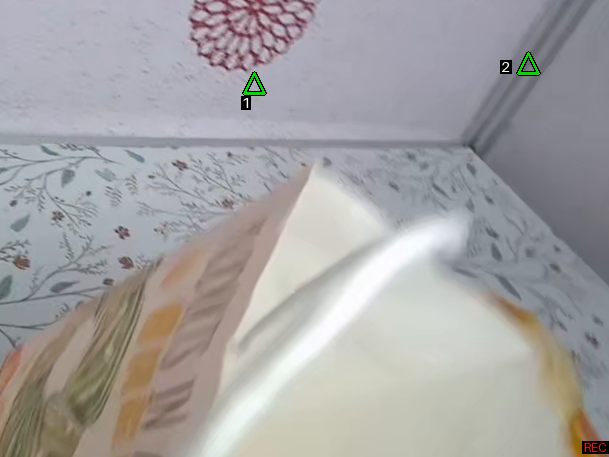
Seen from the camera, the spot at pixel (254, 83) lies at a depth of 822 mm.
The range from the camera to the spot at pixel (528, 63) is 1020 mm.
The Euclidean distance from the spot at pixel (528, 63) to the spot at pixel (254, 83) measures 428 mm.
